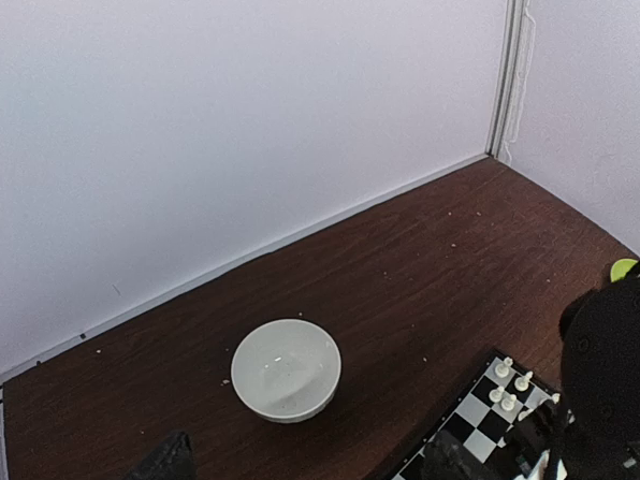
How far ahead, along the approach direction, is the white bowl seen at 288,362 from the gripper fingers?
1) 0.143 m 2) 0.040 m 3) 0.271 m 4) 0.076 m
3
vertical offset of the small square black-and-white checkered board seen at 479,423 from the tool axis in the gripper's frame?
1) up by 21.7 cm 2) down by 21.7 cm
2
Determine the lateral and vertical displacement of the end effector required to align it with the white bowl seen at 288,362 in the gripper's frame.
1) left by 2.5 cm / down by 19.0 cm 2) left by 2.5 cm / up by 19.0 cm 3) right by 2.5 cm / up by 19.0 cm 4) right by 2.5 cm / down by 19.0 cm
1
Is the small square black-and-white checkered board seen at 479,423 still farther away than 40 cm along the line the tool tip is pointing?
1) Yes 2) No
2
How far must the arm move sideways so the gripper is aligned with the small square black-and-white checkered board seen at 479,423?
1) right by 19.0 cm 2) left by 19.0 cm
1
